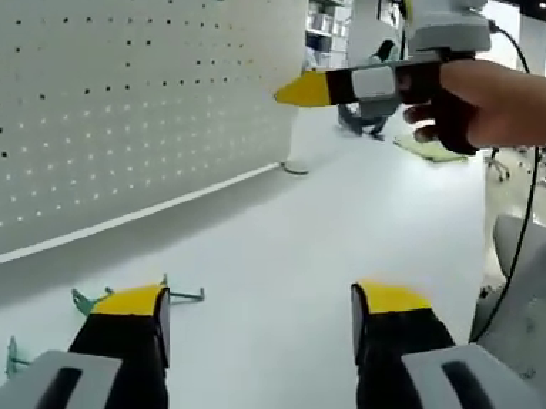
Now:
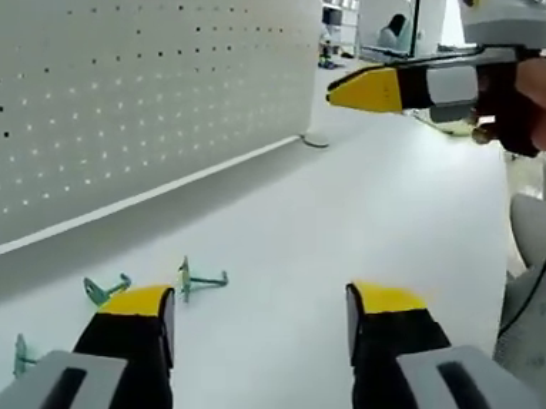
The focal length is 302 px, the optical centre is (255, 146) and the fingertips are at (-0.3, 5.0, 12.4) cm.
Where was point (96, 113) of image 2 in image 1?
[86, 138]
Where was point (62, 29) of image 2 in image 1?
[55, 58]
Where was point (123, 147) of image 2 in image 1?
[110, 170]
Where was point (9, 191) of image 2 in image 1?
[4, 207]
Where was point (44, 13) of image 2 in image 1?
[38, 43]
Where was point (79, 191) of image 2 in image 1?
[69, 210]
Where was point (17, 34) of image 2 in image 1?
[13, 62]
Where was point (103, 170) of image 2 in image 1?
[91, 191]
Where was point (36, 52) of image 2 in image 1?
[31, 79]
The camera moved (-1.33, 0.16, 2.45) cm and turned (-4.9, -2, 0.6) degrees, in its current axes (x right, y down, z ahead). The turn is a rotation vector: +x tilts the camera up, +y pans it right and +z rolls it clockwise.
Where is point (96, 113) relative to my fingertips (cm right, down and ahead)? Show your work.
In image 1: (86, 138)
Lens distortion: too large to triangulate
Depth ≈ 28.3 cm
Right of the camera ≈ -16.6 cm
Down from the camera ≈ -3.5 cm
Offset = (right, down, depth) - fingertips = (-16.6, -3.5, 28.3) - (-0.3, 5.0, 12.4) = (-16.3, -8.5, 15.9) cm
Between the fingers? no
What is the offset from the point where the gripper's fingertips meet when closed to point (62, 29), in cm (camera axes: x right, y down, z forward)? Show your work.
In image 1: (55, 58)
Lens distortion: too large to triangulate
Depth ≈ 22.4 cm
Right of the camera ≈ -18.0 cm
Down from the camera ≈ -10.9 cm
Offset = (right, down, depth) - fingertips = (-18.0, -10.9, 22.4) - (-0.3, 5.0, 12.4) = (-17.7, -15.9, 10.0) cm
Between the fingers? no
